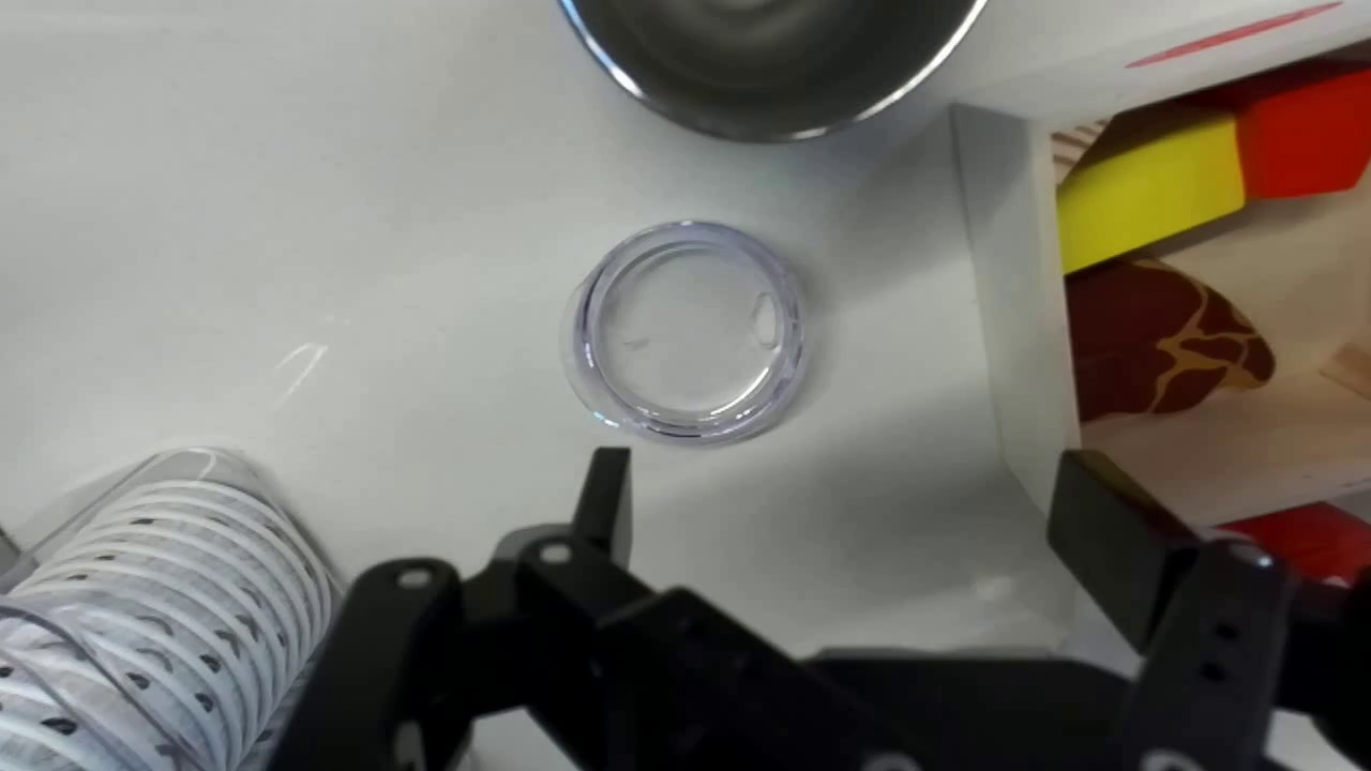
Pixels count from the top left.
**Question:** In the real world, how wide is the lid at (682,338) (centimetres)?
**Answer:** I'd estimate 8.0 cm.

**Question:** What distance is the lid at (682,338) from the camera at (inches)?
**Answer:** Looks like 10.6 in.

